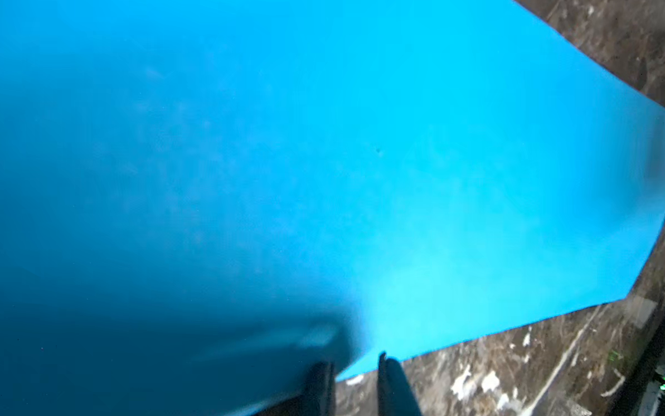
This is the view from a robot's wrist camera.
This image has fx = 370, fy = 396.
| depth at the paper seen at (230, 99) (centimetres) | 7 |
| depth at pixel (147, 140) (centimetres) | 6 |
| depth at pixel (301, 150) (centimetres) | 8 |
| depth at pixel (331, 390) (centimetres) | 9 |
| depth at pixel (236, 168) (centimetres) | 7 |
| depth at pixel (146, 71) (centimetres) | 6 |
